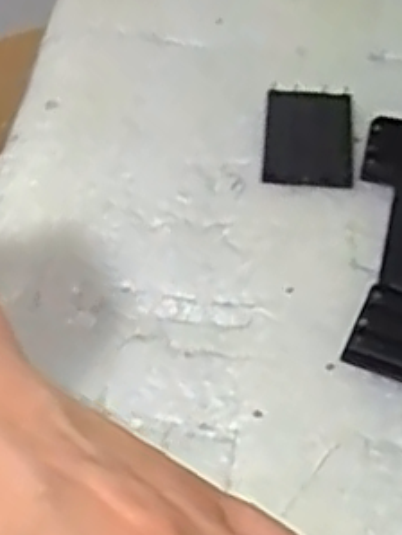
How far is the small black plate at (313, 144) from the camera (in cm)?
41.4
